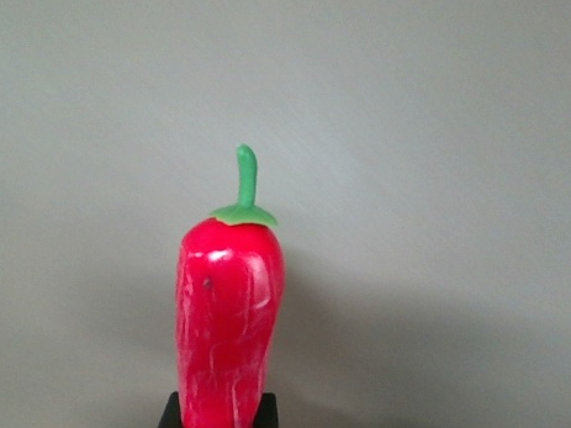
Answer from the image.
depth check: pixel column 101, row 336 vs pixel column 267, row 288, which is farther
pixel column 101, row 336
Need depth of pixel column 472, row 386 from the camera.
19.2 centimeters
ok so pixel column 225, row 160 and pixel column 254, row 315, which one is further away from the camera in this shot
pixel column 225, row 160
